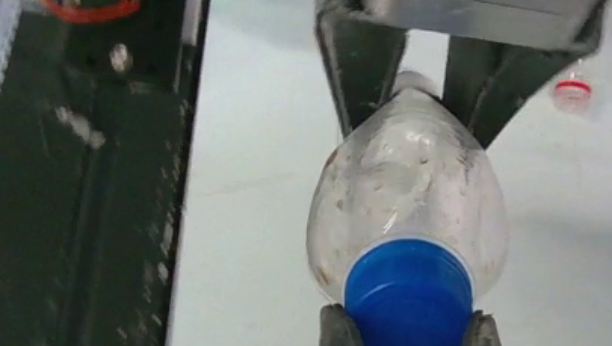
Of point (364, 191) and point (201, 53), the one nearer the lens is point (364, 191).
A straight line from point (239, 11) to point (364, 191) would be 38.5 cm long.
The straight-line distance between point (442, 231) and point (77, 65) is 38.8 cm.
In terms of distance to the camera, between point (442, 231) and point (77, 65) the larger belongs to point (77, 65).
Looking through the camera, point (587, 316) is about 46.8 cm away.
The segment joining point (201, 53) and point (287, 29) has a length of 6.9 cm.
